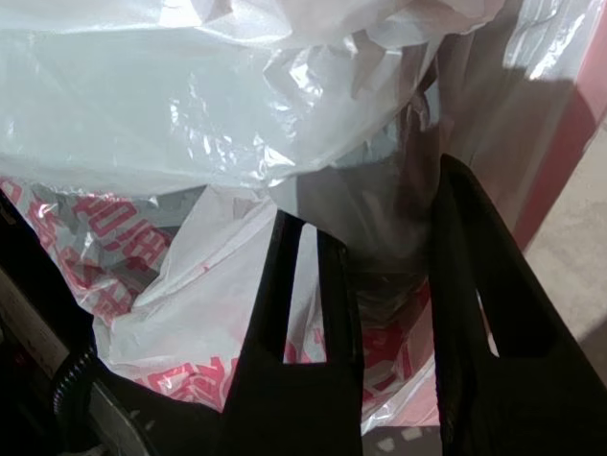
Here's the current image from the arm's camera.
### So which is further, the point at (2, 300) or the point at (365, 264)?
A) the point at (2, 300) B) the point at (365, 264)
A

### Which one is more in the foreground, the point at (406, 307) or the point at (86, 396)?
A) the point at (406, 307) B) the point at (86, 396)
A

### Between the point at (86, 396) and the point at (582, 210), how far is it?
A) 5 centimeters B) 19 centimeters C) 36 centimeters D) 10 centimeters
C

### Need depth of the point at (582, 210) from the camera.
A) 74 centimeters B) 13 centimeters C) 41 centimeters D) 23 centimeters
C

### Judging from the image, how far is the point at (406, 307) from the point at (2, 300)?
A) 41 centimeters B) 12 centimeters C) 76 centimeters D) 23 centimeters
A

